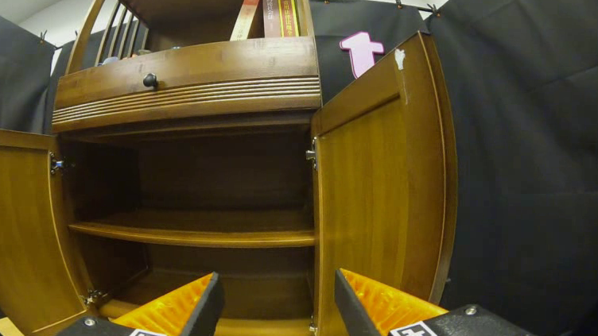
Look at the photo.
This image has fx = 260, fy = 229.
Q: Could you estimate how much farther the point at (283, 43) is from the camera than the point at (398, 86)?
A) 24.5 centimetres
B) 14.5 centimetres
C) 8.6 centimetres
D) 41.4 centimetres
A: A
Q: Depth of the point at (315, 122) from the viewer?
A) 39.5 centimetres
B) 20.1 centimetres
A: A
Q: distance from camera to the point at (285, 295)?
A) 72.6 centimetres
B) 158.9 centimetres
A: A
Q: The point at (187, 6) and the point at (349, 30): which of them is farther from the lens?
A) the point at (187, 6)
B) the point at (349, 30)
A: B
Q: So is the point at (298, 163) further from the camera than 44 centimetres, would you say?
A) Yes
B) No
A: A
